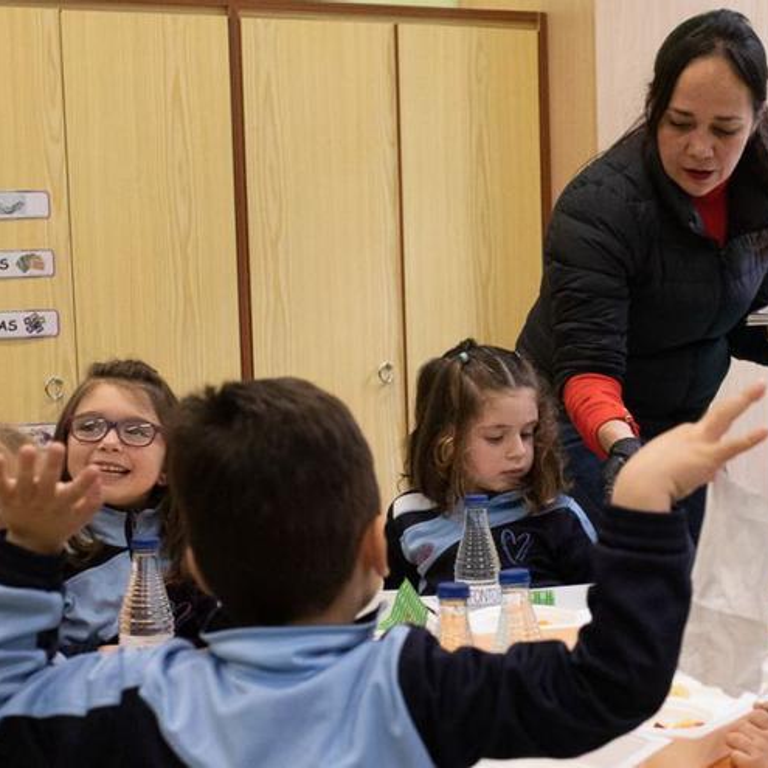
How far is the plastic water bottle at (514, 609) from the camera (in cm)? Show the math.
Edge pixels: (507, 568), (507, 648)
Actual size ≈ 10.7 cm
Size in the image = 648 - 568 = 80 px
Focal length ≈ 1400 px
Distance from the camera = focal length × actual size / size in the image = 1400 × 10.7 / 80 = 187.2 cm
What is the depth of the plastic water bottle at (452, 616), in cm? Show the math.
Edge pixels: (451, 582), (454, 649)
Actual size ≈ 8.5 cm
Size in the image = √((454 - 451)² + (649 - 582)²) = 67 px
Distance from the camera = focal length × actual size / size in the image = 1400 × 8.5 / 67 = 177.6 cm
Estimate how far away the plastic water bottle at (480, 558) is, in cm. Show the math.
Edge pixels: (477, 494), (477, 608)
Actual size ≈ 18.1 cm
Size in the image = 608 - 494 = 114 px
Distance from the camera = focal length × actual size / size in the image = 1400 × 18.1 / 114 = 222.3 cm
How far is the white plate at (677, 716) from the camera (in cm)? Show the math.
Edge pixels: (650, 720), (715, 718)
Actual size ≈ 7.7 cm
Size in the image = √((715 - 650)² + (720 - 718)²) = 65 px
Distance from the camera = focal length × actual size / size in the image = 1400 × 7.7 / 65 = 165.8 cm
